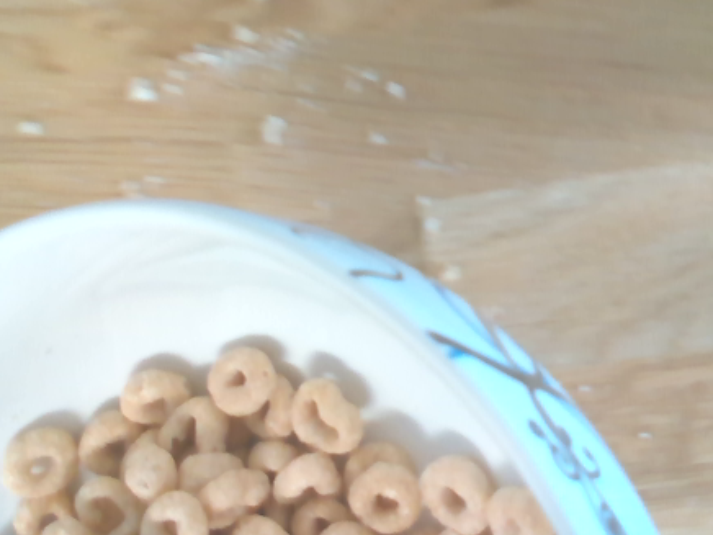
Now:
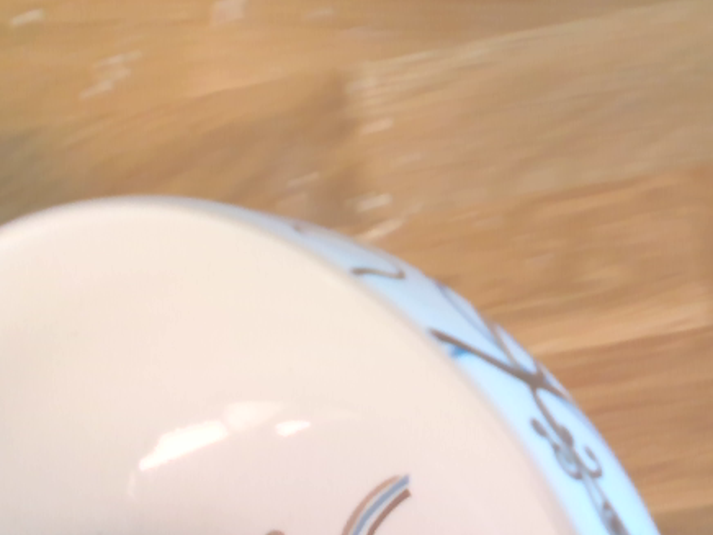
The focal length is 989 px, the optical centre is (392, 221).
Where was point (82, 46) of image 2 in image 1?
[88, 171]
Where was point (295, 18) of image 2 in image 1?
[346, 145]
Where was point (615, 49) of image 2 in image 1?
out of view
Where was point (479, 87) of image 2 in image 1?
[564, 233]
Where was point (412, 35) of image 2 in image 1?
[485, 169]
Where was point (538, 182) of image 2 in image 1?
[634, 347]
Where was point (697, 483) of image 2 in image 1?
out of view
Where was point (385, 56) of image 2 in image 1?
[452, 193]
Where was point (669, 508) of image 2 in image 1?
out of view
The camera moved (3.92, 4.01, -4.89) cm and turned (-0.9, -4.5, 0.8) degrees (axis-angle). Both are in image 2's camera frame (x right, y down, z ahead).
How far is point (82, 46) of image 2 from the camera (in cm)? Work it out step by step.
In image 1: (88, 171)
Lens distortion: small
Without the rotation = (88, 171) rotated by (0.9, 4.5, -0.8) degrees = (170, 160)
Parallax in y = 160 − 46 = 114 px
Pixels from centre = 160 − 221 = -61 px
Depth = (focal length × move down − pixels from centre × move ahead) ÷ parallax = (989 × 4.01 − (-61) × (-4.89)) ÷ 114 = (3965.89 − 298.29) ÷ 114 = 3667.6 ÷ 114 = 32.2 cm
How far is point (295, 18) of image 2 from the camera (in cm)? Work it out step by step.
In image 1: (346, 145)
Lens distortion: small
Without the rotation = (346, 145) rotated by (0.9, 4.5, -0.8) degrees = (423, 130)
Parallax in x = 423 − 295 = 128 px
Pixels from centre = 423 − 392 = 31 px
Depth = (focal length × move right − pixels from centre × move ahead) ÷ parallax = (989 × 3.92 − 31 × (-4.89)) ÷ 128 = (3876.88 − (-151.59)) ÷ 128 = 4028.47 ÷ 128 = 31.5 cm
